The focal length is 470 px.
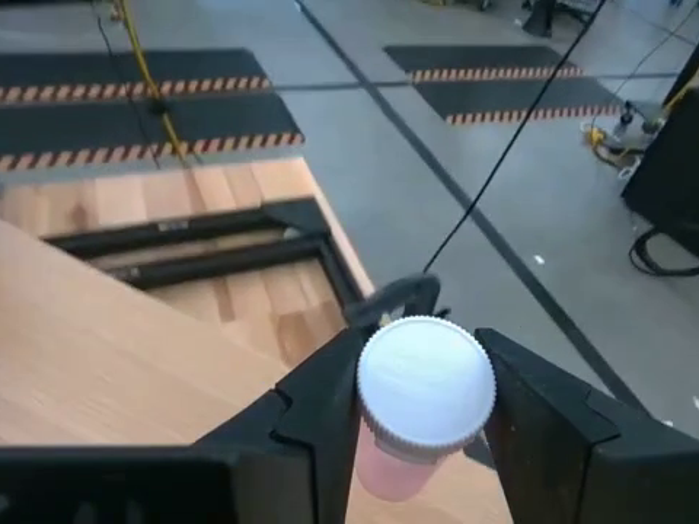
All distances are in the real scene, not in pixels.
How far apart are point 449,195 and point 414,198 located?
164mm

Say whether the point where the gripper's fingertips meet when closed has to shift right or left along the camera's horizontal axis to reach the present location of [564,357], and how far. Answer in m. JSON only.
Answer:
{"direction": "right", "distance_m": 0.668}

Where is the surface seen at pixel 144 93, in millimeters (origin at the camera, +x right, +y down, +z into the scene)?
(-936, -773, 2229)

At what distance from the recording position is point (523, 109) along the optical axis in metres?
2.655

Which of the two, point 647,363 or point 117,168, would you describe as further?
point 117,168

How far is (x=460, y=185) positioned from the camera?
2.060 meters

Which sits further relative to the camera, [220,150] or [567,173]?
[567,173]

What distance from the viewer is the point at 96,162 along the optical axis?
1838mm

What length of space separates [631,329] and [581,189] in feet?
2.668

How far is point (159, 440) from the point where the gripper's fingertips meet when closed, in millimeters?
148

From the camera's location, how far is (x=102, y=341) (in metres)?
0.235

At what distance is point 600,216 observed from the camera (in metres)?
2.023

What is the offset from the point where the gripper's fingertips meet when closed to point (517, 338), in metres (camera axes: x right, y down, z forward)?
(0.527, 0.228, 1.390)

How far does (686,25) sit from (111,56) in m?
4.654

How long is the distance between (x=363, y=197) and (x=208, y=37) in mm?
1629

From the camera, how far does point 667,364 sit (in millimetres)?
1488

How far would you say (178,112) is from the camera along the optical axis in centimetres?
218.2

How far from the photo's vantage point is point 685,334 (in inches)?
62.52

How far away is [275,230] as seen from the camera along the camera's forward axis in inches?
19.76

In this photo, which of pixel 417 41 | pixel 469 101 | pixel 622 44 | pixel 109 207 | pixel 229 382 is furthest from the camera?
pixel 622 44

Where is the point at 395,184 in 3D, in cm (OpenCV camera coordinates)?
(19.7, -33.0, 200.2)

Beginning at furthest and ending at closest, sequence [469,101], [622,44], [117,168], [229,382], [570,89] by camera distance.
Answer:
[622,44]
[570,89]
[469,101]
[117,168]
[229,382]

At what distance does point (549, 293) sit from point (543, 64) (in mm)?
2205

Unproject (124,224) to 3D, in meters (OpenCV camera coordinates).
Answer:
(-0.218, -0.036, 0.475)

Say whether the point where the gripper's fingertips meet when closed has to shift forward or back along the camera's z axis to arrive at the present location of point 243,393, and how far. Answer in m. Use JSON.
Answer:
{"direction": "forward", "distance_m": 0.115}

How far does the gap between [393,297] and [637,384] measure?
1365 millimetres

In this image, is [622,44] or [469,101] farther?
[622,44]
